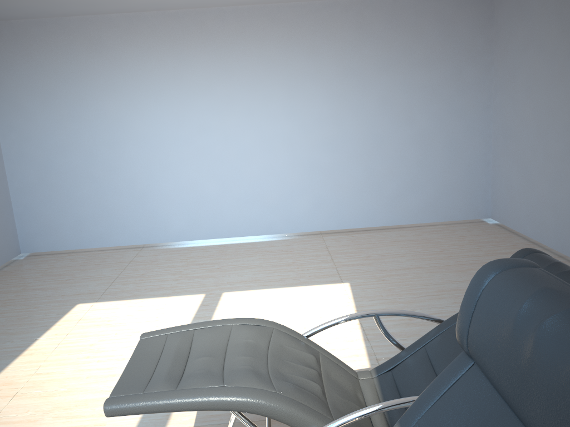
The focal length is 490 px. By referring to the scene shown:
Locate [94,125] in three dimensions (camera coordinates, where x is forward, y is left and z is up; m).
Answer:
(6.22, 2.40, 1.11)

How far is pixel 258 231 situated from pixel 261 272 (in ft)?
4.58

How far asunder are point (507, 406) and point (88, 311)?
4067 mm

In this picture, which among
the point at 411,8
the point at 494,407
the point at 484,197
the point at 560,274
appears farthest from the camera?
the point at 484,197

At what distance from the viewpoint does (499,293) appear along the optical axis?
50.0 inches

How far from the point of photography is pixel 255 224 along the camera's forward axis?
21.6 feet

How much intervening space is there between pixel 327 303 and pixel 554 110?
10.1 feet

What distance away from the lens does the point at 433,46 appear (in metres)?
6.19

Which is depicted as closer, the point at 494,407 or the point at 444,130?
the point at 494,407

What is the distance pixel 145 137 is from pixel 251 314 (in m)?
3.14

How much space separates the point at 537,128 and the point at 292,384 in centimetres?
463

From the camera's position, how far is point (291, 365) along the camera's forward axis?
216 cm

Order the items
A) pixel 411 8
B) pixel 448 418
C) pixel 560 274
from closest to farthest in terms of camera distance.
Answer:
pixel 448 418
pixel 560 274
pixel 411 8

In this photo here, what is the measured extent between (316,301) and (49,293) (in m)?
2.78

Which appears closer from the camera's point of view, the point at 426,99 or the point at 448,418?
the point at 448,418

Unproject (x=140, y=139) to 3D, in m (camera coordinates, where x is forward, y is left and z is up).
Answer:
(6.28, 1.84, 0.94)

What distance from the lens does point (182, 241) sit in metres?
6.58

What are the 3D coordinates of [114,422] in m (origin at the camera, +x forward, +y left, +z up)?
(2.84, 0.98, -1.20)

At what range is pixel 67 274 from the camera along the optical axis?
563 centimetres

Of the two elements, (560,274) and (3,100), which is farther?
(3,100)

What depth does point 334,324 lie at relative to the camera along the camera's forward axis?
2.49 m

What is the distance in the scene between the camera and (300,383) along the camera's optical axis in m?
2.05

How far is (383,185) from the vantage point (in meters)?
6.54
